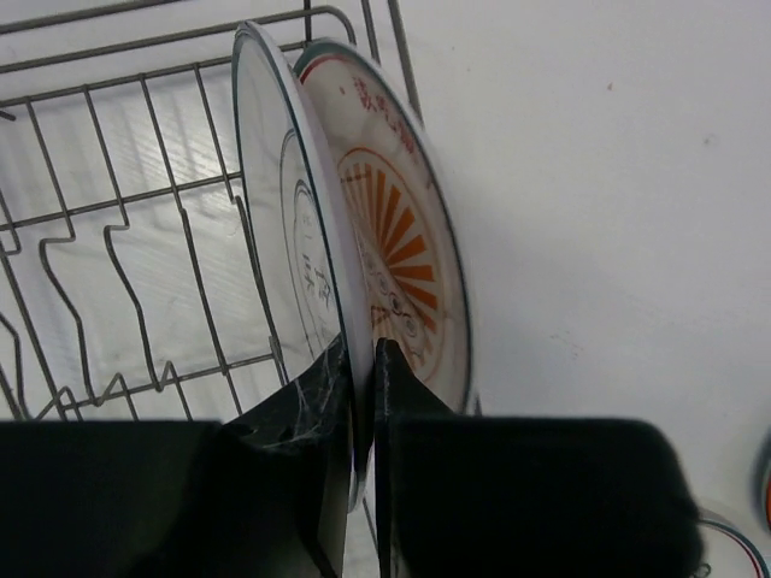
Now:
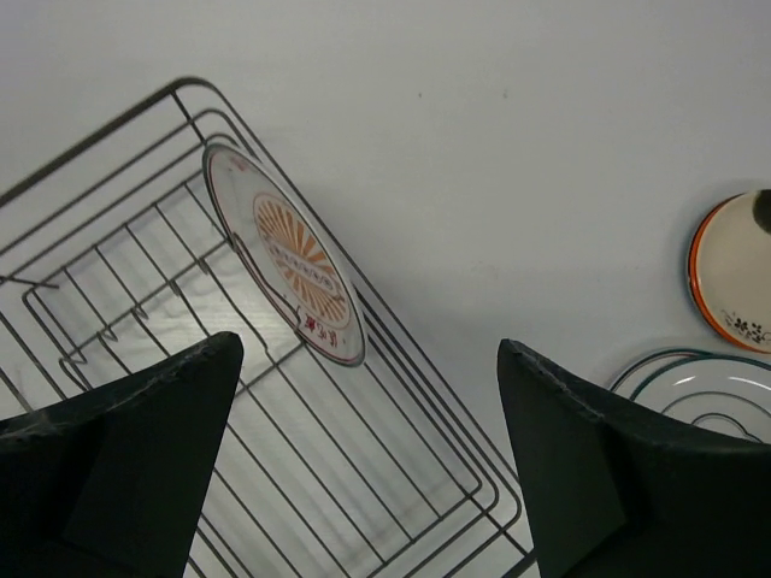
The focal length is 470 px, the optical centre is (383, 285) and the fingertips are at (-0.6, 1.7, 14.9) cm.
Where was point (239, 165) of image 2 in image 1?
[365, 97]
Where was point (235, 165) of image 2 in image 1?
[357, 92]
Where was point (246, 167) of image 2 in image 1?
[378, 108]
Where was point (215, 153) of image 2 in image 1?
[331, 58]
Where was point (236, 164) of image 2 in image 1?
[361, 93]
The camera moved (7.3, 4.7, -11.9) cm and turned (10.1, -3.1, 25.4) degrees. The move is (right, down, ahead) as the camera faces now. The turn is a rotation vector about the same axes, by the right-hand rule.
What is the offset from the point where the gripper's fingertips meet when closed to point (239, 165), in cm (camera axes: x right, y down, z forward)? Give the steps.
Match in image 1: (365, 97)
Lens distortion: small
With the camera's turn undone = (365, 97) rotated by (-10.1, 3.1, -25.4) degrees = (333, 204)
Parallax in x = 333 - 239 = 94 px
Pixels from centre = 333 - 383 = -50 px
Depth = (focal length * move right - pixels from centre * move ahead) / parallax = (470 * 7.3 - (-50) * (-11.9)) / 94 = (3431 - 595) / 94 = 2836 / 94 = 30.2 cm
Right of the camera = (x - centre x) * depth / focal length = (239 - 383) * 30.2 / 470 = -9.3 cm
Down from the camera = (y - centre y) * depth / focal length = (165 - 285) * 30.2 / 470 = -7.7 cm
Offset = (right, down, depth) - fingertips = (-9.3, -7.7, 30.2) - (-0.6, 1.7, 14.9) = (-8.7, -9.4, 15.3) cm
If I closed now, would that point be between the fingertips? no
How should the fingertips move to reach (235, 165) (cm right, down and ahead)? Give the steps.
Match in image 1: (357, 92)
Lens distortion: small
With the camera's turn undone = (357, 92) rotated by (-10.1, 3.1, -25.4) degrees = (324, 204)
Parallax in x = 324 - 235 = 89 px
Pixels from centre = 324 - 383 = -59 px
Depth = (focal length * move right - pixels from centre * move ahead) / parallax = (470 * 7.3 - (-59) * (-11.9)) / 89 = (3431 - 702.1) / 89 = 2728.9 / 89 = 30.7 cm
Right of the camera = (x - centre x) * depth / focal length = (235 - 383) * 30.7 / 470 = -9.7 cm
Down from the camera = (y - centre y) * depth / focal length = (165 - 285) * 30.7 / 470 = -7.8 cm
Offset = (right, down, depth) - fingertips = (-9.7, -7.8, 30.7) - (-0.6, 1.7, 14.9) = (-9.1, -9.5, 15.8) cm
If I closed now, would that point be between the fingertips? no
